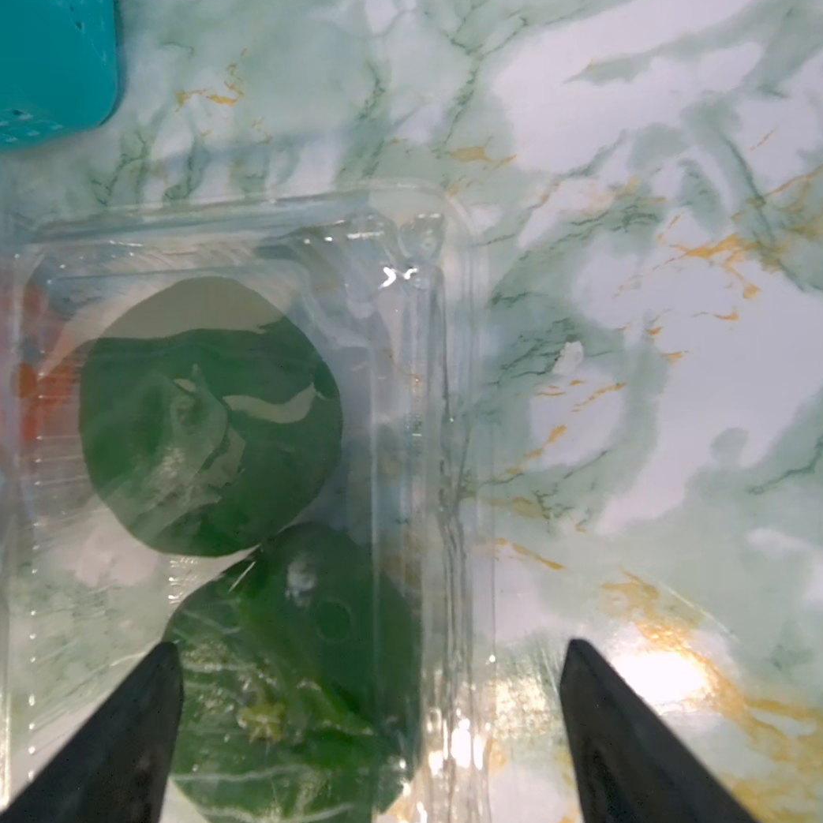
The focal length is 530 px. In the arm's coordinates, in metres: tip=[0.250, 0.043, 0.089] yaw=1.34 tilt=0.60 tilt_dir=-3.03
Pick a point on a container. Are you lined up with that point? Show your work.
Container: at (83, 591)
Spot straight below the gripper: (414, 560)
Gap right in the image ≈ -0.127 m
Gap up in the image ≈ -0.019 m
Image right, in the arm's axes = (cos(yaw), sin(yaw)) = (cos(1.34), sin(1.34)) = (0.229, 0.973)
Image up, in the arm's axes = (-sin(yaw), cos(yaw)) = (-0.973, 0.229)
Move = gap right * image right + gap up * image up = -0.127 * (0.229, 0.973) + (-0.019) * (-0.973, 0.229) = (-0.011, -0.128) m
Target = tip + move = (0.250, 0.043) + (-0.011, -0.128) = (0.239, -0.085) m
Distance to move = sqrt((-0.011)^2 + (-0.128)^2) = 0.128 m
Lined up (within 0.02 m)? 0.128 >= 0.02, so no
